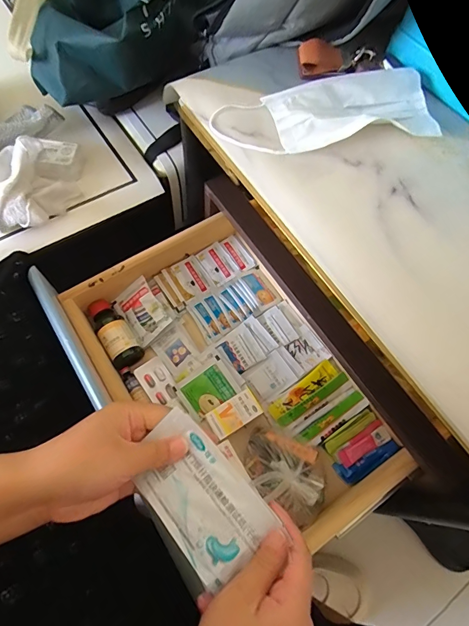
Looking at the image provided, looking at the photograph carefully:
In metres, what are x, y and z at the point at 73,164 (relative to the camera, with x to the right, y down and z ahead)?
(-0.217, -0.199, 0.512)

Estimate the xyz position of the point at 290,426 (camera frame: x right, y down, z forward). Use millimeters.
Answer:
(72, 146, 492)

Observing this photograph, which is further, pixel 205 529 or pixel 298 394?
pixel 298 394

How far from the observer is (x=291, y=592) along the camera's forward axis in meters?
0.25

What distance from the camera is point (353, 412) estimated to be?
0.50 metres

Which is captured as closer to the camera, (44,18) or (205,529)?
(205,529)

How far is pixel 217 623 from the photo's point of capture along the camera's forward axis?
9.70 inches

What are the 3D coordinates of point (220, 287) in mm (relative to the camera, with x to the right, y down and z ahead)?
(-20, -39, 573)

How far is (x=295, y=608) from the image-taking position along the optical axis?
240 mm

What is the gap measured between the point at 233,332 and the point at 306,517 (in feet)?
0.81

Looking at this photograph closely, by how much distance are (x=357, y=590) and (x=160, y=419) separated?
23.97 inches

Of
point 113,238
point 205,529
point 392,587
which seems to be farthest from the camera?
point 392,587

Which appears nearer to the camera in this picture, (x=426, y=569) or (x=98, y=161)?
(x=98, y=161)

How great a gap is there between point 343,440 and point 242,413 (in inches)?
5.36

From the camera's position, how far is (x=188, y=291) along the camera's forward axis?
0.57m

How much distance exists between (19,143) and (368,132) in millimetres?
407

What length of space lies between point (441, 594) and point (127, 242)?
2.783 ft

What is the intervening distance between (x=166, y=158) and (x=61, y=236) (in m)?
0.18

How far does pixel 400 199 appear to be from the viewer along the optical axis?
36.3 centimetres

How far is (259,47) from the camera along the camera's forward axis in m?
0.44

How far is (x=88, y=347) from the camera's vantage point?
0.49 meters

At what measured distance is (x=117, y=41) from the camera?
1.432 ft

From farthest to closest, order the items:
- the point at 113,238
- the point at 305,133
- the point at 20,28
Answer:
the point at 113,238
the point at 20,28
the point at 305,133
